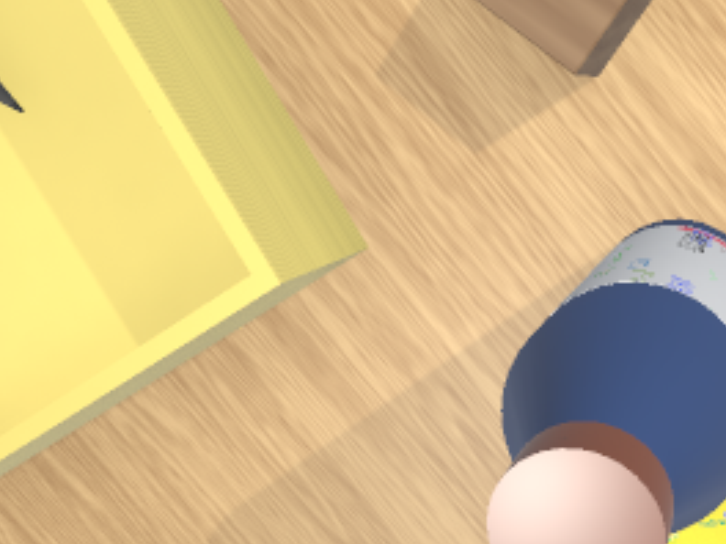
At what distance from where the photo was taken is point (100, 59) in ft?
1.234

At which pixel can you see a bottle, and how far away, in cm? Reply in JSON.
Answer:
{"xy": [642, 386], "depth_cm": 16.9}

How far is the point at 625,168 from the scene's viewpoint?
306 mm

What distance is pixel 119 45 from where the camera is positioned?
0.297m

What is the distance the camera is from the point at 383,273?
349mm

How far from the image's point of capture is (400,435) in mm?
360

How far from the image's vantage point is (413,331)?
0.349m

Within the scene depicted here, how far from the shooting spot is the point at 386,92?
13.21 inches
